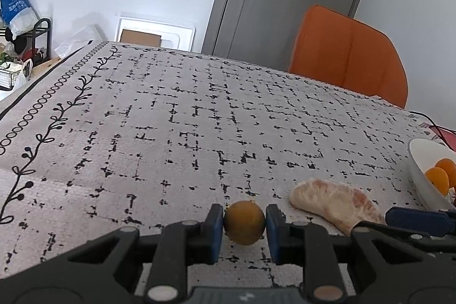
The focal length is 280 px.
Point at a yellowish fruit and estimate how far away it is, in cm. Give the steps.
Pixel: (243, 220)
Opposite edges: (244, 201), (244, 245)
Size in pixels = 245 − 201 = 44 px
Actual size ≈ 2.3 cm
Distance from the camera = focal length × actual size / size in pixels = 280 × 2.3 / 44 = 14.6 cm
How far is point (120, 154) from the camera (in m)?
0.202
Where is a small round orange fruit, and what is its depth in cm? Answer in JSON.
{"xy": [437, 175], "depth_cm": 25.9}
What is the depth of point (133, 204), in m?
0.170
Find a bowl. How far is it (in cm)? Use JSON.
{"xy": [426, 153], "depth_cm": 32.8}
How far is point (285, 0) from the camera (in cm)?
153.5
